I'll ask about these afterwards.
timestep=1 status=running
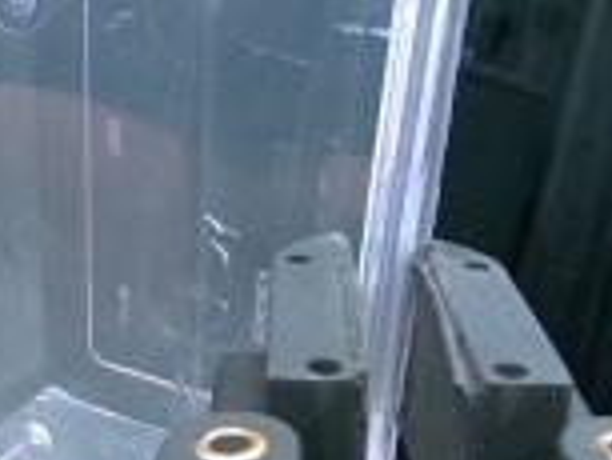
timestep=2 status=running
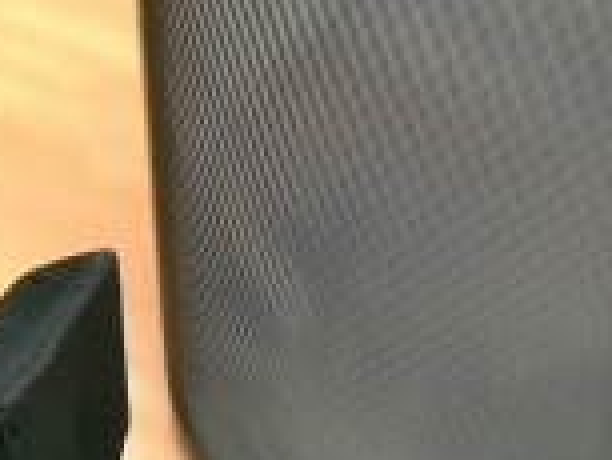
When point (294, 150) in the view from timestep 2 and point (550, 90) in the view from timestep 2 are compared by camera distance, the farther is point (294, 150) in the view from timestep 2.
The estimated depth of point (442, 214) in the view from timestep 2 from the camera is 16.3 cm.
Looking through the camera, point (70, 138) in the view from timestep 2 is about 39.3 cm away.
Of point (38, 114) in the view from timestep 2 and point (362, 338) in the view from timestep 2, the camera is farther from point (38, 114) in the view from timestep 2.
